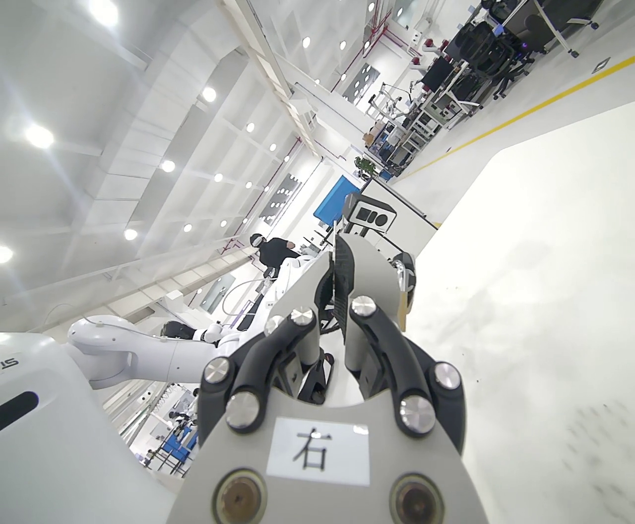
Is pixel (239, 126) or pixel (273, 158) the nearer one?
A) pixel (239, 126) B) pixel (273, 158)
A)
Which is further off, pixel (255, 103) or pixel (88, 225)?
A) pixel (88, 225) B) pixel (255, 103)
B)
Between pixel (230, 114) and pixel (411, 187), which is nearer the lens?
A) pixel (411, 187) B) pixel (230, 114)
B)
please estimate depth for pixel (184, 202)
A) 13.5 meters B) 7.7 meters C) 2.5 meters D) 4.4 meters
D)
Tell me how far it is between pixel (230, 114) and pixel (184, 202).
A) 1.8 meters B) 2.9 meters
A)
